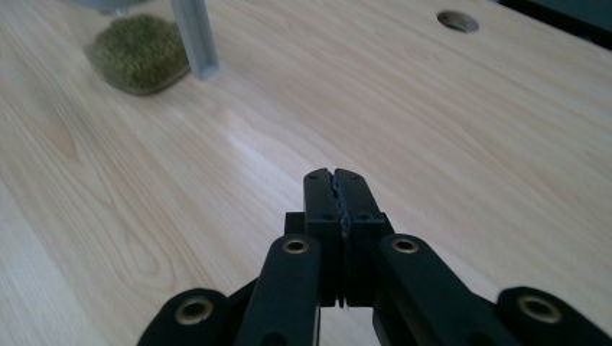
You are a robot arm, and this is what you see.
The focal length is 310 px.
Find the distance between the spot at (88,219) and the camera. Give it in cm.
About 18.6 cm from the camera.

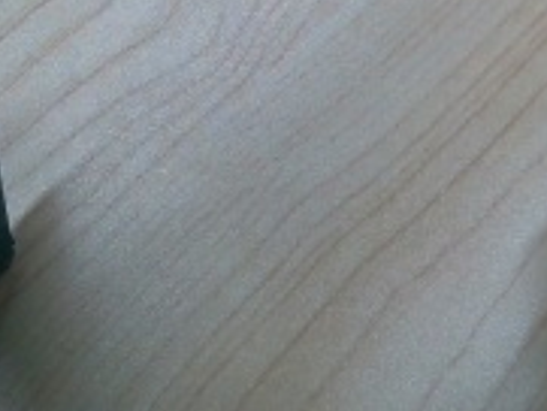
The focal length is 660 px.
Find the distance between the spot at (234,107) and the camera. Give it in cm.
About 10.4 cm from the camera.

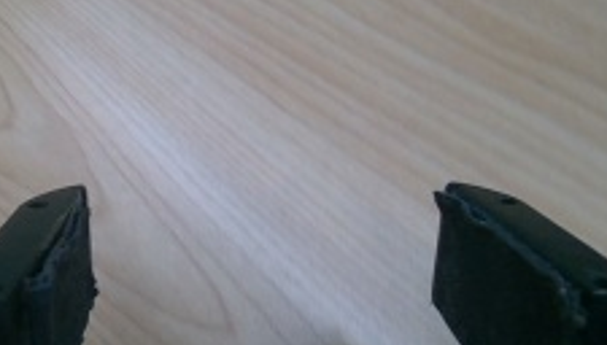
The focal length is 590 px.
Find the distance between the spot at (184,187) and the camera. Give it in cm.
About 14.3 cm from the camera.

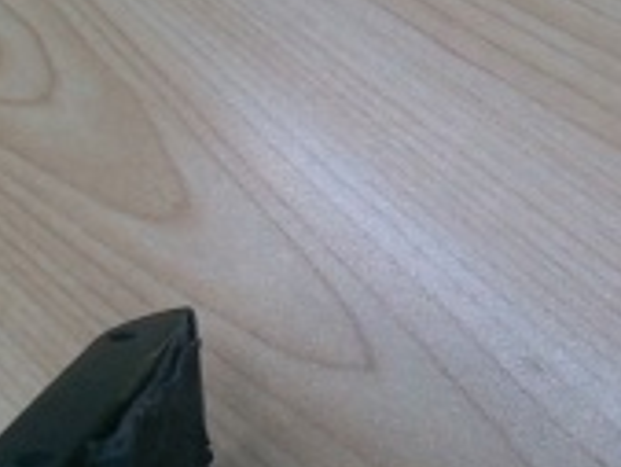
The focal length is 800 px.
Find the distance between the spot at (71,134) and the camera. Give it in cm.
About 14.4 cm from the camera.

